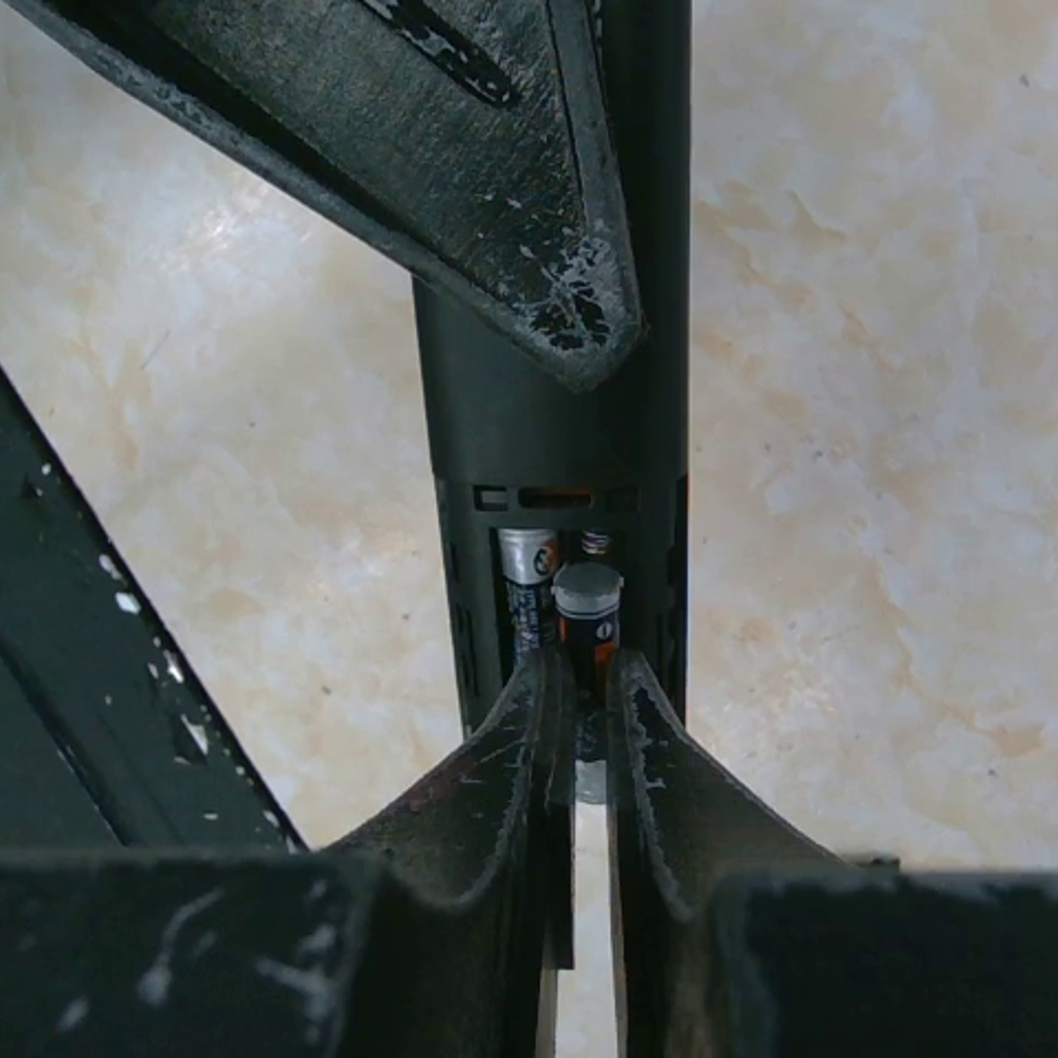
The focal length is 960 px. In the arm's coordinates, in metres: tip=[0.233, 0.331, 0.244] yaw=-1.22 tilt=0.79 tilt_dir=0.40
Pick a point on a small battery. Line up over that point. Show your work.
Small battery: at (585, 583)
Spot straight below the gripper: (627, 543)
Offset right in the picture: about 0.000 m
Offset up in the picture: about 0.014 m, after correcting for the viewing angle (in raw pixels, the point is below the landing spot)
Picture right, in the arm's axes = (cos(yaw), sin(yaw)) = (cos(-1.22), sin(-1.22)) = (0.344, -0.939)
Picture up, in the arm's axes = (-sin(yaw), cos(yaw)) = (0.939, 0.344)
Move = offset right * picture right + offset up * picture up = 0.000 * (0.344, -0.939) + 0.014 * (0.939, 0.344) = (0.013, 0.005) m
Target = tip + move = (0.233, 0.331) + (0.013, 0.005) = (0.246, 0.336) m
Distance to move = sqrt(0.013^2 + 0.005^2) = 0.014 m
Lined up before moving (within 0.02 m)? 0.014 < 0.02, so yes
